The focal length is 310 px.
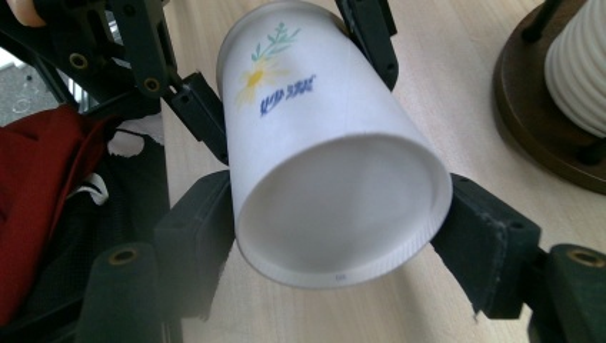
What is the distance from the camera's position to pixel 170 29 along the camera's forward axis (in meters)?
0.225

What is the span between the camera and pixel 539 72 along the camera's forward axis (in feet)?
0.472

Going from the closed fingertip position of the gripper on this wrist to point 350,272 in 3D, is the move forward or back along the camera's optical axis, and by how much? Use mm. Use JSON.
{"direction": "back", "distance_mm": 25}

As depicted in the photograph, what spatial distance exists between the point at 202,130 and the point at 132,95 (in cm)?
37.0

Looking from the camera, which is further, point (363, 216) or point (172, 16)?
point (172, 16)

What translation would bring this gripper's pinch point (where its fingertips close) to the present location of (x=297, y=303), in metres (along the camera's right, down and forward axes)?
(-0.011, 0.058, 0.038)

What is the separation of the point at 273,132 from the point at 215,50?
0.173 metres

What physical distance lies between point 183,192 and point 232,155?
0.119m

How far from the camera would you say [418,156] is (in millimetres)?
63

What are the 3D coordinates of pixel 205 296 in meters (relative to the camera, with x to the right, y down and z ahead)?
(-0.021, 0.027, 0.066)

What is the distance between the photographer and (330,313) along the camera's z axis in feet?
0.479

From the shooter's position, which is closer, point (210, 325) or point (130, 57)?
point (130, 57)

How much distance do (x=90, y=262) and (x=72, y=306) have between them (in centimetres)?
3.6

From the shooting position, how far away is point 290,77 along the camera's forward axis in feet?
0.230

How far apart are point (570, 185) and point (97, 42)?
0.642ft

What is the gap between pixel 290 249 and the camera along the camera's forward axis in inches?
3.24

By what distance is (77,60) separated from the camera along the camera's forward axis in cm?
9.9

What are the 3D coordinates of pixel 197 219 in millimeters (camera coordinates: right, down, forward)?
(-22, 10, 65)

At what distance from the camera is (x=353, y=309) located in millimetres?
144

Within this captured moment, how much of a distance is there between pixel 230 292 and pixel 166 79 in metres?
0.109

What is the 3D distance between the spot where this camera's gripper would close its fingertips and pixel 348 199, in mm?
45

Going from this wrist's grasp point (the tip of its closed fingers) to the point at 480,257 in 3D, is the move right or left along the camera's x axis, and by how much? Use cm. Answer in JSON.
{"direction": "right", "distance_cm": 3.1}

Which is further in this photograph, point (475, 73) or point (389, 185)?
point (475, 73)

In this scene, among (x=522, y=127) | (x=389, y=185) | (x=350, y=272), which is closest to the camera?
(x=389, y=185)

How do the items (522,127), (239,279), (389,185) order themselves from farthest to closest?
(239,279) → (522,127) → (389,185)

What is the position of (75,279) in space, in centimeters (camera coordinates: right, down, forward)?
(-16.2, 7.8, 22.0)

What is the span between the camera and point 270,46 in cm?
8.2
